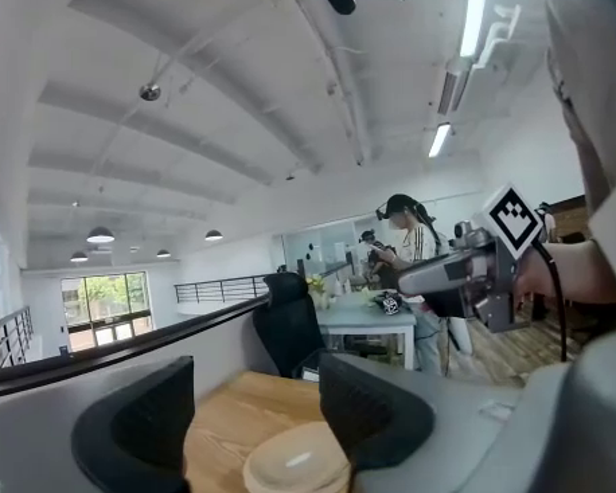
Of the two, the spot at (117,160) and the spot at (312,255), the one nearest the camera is the spot at (117,160).
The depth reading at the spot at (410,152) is 5.00 meters.
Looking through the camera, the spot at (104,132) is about 1.98 meters away.
